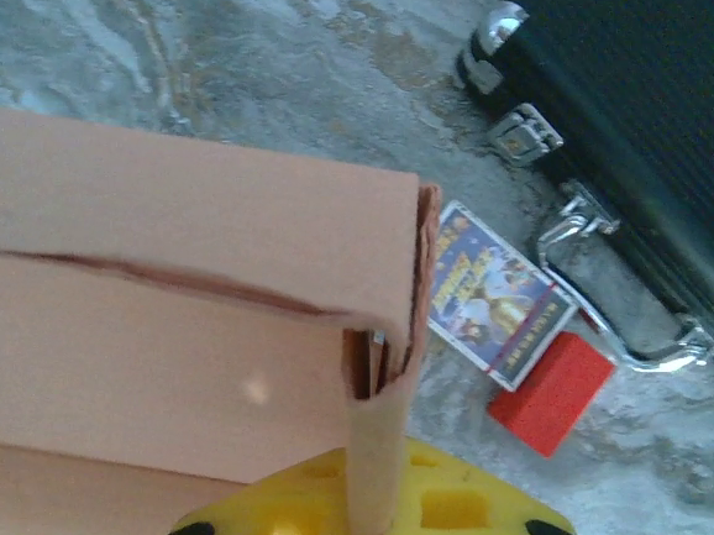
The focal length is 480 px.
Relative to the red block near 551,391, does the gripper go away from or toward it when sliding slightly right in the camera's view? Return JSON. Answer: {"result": "toward"}
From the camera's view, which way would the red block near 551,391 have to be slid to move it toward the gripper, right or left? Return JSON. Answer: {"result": "left"}
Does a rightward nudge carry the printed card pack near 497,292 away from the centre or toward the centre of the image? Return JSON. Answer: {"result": "away from the centre"}
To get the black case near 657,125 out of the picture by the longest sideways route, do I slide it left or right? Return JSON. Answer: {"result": "left"}
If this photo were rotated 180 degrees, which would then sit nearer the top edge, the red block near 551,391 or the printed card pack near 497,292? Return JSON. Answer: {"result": "the red block"}
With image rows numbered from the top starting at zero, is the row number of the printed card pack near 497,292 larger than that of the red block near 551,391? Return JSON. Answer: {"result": "no"}
